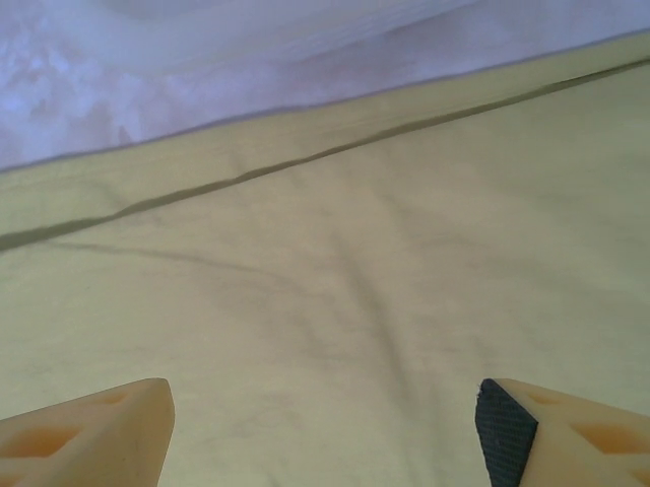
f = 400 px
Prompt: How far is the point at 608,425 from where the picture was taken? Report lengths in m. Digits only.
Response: 0.070

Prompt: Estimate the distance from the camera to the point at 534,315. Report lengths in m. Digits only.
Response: 0.188

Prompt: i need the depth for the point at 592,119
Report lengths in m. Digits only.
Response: 0.178

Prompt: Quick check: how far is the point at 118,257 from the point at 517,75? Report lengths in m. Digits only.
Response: 0.225

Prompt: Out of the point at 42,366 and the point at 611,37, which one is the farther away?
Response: point at 42,366

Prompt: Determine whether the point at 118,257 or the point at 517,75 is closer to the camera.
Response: point at 517,75

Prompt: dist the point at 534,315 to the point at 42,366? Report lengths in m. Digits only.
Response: 0.276

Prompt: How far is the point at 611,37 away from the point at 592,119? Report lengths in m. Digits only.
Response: 0.036

